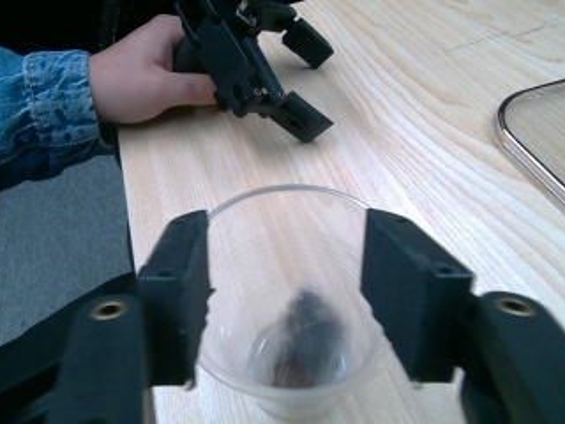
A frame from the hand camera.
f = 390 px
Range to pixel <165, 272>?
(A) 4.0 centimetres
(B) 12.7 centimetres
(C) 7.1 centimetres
(C)
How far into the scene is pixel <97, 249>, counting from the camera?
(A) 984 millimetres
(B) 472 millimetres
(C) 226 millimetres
(A)
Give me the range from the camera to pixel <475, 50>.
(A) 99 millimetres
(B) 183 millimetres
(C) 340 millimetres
(C)
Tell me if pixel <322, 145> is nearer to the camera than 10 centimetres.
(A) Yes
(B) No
(B)
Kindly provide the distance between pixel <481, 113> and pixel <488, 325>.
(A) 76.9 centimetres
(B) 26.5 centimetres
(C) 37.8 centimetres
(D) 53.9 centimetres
(B)
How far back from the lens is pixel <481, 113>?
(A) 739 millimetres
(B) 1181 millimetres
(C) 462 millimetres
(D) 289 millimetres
(D)
